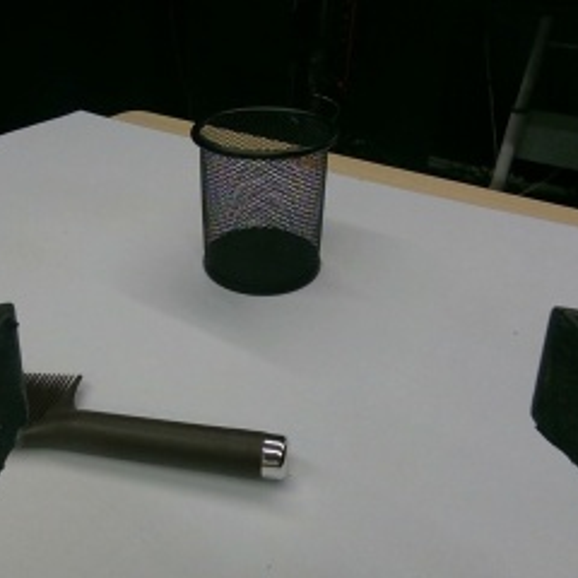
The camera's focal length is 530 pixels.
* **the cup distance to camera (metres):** 0.300
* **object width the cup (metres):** 0.075
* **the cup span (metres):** 0.122
